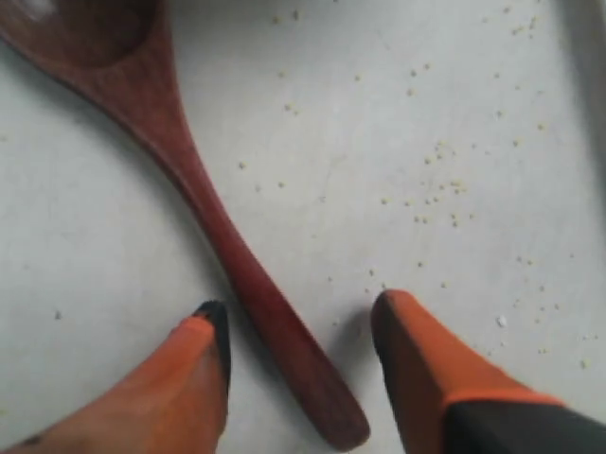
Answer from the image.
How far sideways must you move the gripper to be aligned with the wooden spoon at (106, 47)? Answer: Best guess: 4.5 cm left.
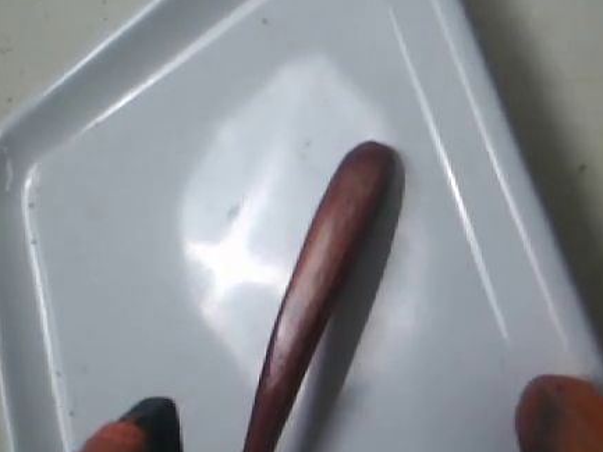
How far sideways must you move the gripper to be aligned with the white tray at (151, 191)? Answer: Best guess: 6.4 cm left.
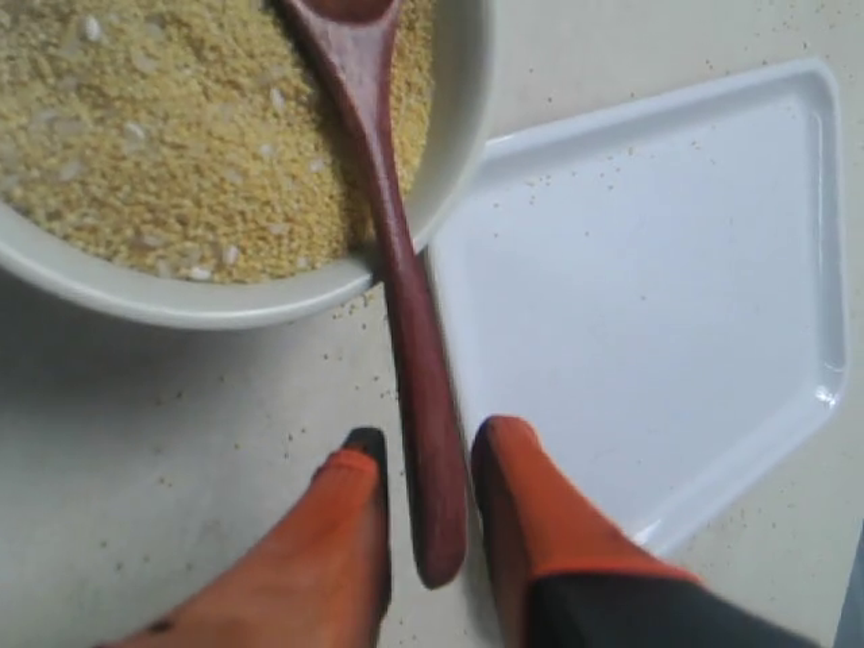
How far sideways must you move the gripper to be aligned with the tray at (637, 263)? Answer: Best guess: 8.7 cm right.
